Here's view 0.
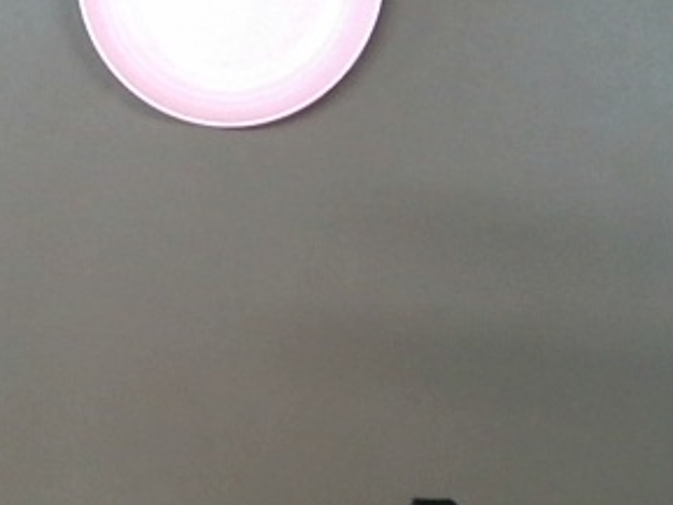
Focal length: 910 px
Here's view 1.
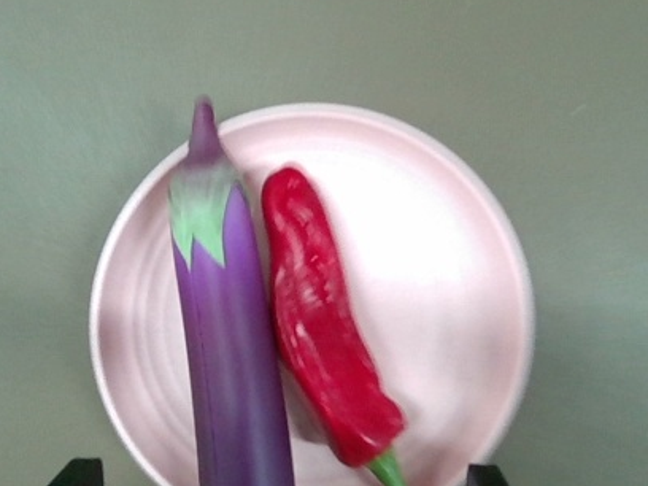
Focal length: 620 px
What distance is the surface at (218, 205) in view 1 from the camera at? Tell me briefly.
It's roughly 24.9 cm from the lens.
